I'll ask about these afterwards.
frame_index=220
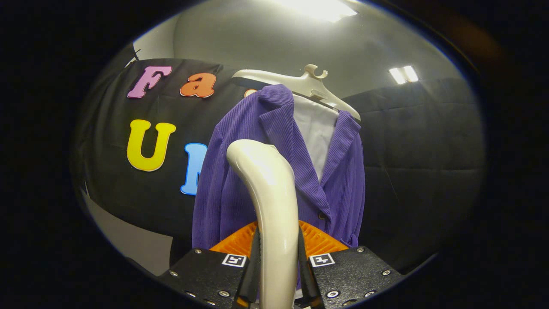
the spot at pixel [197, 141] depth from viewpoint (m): 0.637
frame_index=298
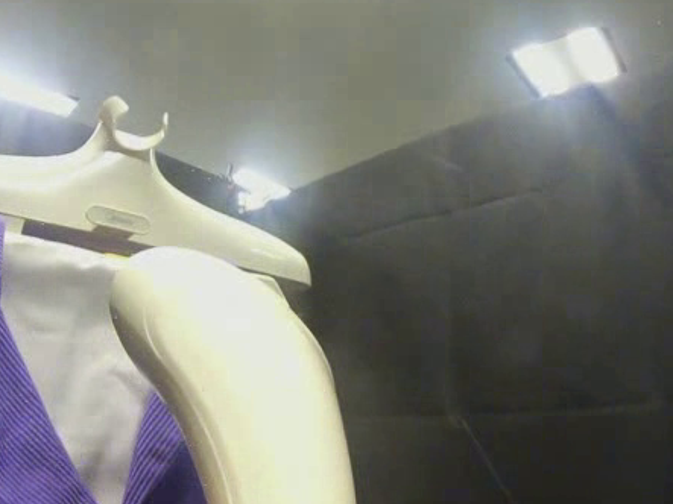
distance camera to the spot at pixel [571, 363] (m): 0.616
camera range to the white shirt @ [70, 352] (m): 0.256
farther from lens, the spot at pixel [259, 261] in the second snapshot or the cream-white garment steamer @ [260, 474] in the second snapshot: spot at pixel [259, 261] in the second snapshot
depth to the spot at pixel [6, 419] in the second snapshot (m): 0.191
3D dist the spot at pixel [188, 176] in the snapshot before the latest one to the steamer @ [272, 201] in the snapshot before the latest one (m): 0.659
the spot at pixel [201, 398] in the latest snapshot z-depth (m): 0.109
